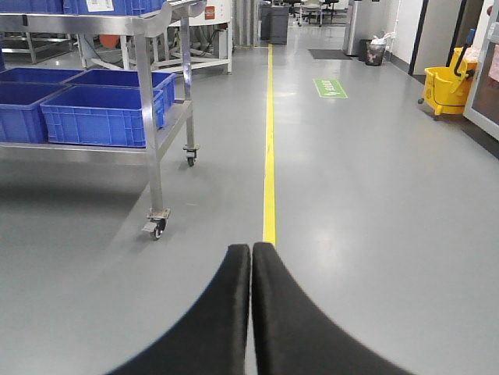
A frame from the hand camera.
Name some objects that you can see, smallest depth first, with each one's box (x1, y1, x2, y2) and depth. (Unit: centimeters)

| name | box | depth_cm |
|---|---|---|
| metal rack cart | [0, 0, 206, 240] | 131.3 |
| blue plastic crate | [0, 83, 66, 143] | 155.9 |
| blue plastic crate | [41, 86, 165, 148] | 156.3 |
| blue plastic crate | [66, 70, 176, 112] | 193.5 |
| blue plastic crate | [0, 68, 83, 83] | 211.7 |
| yellow mop bucket | [418, 30, 477, 120] | 307.7 |

